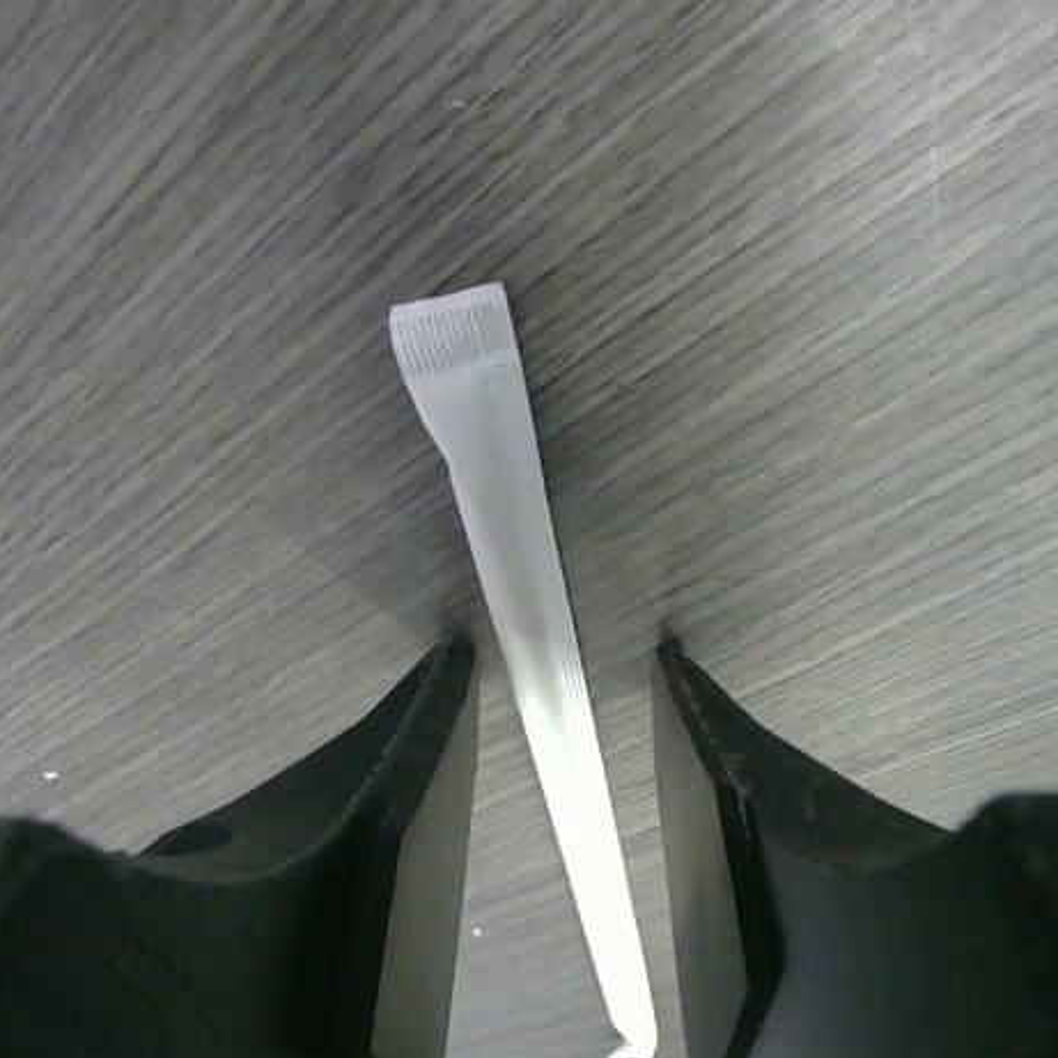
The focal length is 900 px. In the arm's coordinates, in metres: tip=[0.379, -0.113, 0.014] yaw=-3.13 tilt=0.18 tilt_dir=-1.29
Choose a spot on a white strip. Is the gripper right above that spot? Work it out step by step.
White strip: at (455, 345)
Where the gripper would land: (562, 665)
Offset right in the picture ≈ -0.012 m
Offset up in the picture ≈ 0.059 m
Picture right, in the arm's axes = (cos(yaw), sin(yaw)) = (cos(-3.13), sin(-3.13)) = (-1.000, -0.012)
Picture up, in the arm's axes = (-sin(yaw), cos(yaw)) = (0.012, -1.000)
Move = offset right * picture right + offset up * picture up = -0.012 * (-1.000, -0.012) + 0.059 * (0.012, -1.000) = (0.013, -0.059) m
New position = tip + move = (0.379, -0.113) + (0.013, -0.059) = (0.392, -0.172) m
Length of the move = sqrt(0.013^2 + (-0.059)^2) = 0.060 m
Lined up (within 0.02 m)? 0.060 >= 0.02, so no
